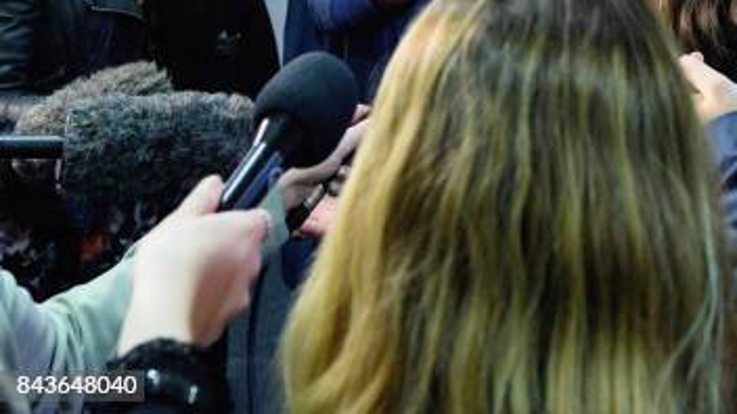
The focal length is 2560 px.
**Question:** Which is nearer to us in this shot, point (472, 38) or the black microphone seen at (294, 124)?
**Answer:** point (472, 38)

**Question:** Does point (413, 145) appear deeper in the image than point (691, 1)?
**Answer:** no

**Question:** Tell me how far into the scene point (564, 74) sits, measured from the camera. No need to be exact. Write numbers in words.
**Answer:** six feet

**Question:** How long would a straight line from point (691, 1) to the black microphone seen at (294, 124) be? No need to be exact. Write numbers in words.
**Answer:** two feet

